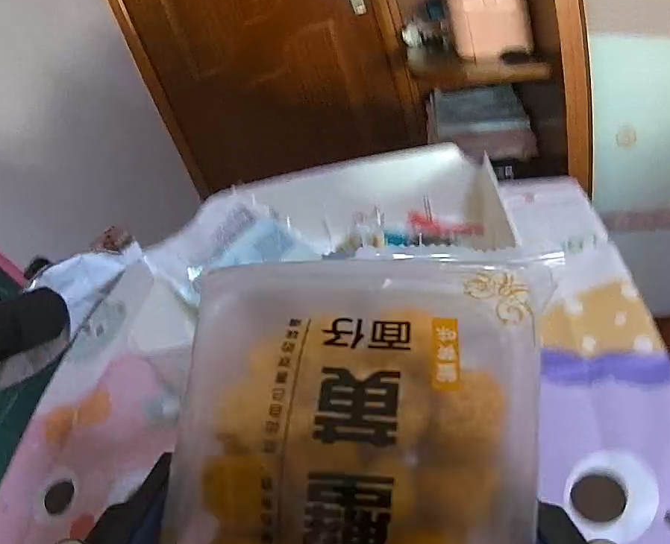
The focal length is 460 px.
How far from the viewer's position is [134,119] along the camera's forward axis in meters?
1.447

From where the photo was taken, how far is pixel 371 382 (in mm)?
88

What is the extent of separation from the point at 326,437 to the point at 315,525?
17 mm

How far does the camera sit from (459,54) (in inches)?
36.98

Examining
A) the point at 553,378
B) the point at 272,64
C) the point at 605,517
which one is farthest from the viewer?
the point at 272,64

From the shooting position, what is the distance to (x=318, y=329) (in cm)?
9.8

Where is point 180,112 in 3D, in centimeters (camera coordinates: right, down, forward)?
(-58.0, -62.4, 159.9)

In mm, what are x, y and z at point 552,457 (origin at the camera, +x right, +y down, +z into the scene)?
(147, 120, 262)

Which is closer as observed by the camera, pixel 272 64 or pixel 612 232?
pixel 612 232

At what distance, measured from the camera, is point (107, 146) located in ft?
4.288

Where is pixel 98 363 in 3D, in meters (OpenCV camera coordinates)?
(-0.289, 0.103, 0.495)

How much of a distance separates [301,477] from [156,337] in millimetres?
339

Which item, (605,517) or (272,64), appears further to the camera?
(272,64)

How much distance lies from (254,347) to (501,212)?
1.023 ft

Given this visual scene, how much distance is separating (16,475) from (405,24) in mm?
1483

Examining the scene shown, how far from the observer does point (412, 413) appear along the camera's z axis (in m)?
0.084

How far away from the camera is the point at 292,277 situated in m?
0.110

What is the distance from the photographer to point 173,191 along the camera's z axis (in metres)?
1.644

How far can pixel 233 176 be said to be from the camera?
5.741 ft

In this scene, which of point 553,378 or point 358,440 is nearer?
point 358,440

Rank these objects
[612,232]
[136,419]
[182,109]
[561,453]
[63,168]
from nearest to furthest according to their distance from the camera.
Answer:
[561,453] → [136,419] → [612,232] → [63,168] → [182,109]

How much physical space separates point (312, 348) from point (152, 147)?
165.9cm

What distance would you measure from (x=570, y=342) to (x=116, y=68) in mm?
1598
